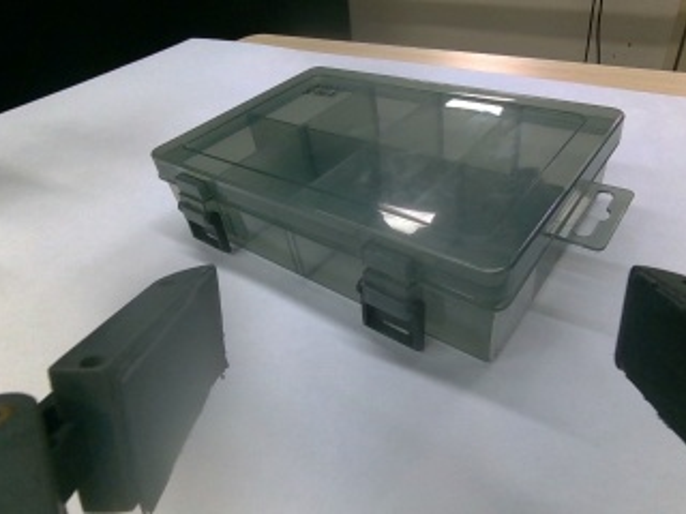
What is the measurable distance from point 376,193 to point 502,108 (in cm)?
9.7

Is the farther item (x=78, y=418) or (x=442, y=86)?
(x=442, y=86)

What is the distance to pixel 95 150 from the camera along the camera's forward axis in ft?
1.24

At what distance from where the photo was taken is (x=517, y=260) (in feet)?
0.46

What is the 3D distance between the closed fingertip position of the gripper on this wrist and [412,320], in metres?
0.06

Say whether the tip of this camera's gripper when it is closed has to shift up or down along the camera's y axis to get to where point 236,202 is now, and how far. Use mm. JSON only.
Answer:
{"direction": "up", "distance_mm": 31}

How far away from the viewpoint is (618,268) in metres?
0.19

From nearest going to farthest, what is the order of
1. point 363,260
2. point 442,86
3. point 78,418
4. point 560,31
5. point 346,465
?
1. point 78,418
2. point 346,465
3. point 363,260
4. point 442,86
5. point 560,31

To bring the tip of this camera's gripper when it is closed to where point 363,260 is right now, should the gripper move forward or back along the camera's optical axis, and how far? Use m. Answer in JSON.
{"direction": "forward", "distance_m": 0.059}

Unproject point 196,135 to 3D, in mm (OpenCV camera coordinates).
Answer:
(-77, -64, 254)

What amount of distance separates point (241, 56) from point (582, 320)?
46.7 centimetres

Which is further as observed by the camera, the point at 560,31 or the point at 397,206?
the point at 560,31

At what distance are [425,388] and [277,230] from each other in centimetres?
9.1

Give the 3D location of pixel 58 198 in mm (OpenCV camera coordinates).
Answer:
(-190, -40, 327)

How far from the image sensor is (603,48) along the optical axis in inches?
49.13

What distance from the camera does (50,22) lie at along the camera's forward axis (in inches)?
31.20

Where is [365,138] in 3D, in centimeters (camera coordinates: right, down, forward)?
(1.2, -6.1, 23.7)

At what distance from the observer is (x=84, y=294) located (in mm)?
242

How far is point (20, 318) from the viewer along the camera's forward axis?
23.6 centimetres

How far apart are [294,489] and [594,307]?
13.1 cm

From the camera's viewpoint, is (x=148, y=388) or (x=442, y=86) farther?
(x=442, y=86)

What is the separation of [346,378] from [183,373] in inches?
4.00

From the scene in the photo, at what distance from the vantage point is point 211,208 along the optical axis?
228mm

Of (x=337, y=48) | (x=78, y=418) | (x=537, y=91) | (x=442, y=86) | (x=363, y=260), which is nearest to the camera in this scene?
(x=78, y=418)

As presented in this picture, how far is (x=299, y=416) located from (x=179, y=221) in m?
0.16

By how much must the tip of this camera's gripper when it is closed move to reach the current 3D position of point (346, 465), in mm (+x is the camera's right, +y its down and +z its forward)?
(-16, 61, 38)

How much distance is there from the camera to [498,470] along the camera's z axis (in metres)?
0.14
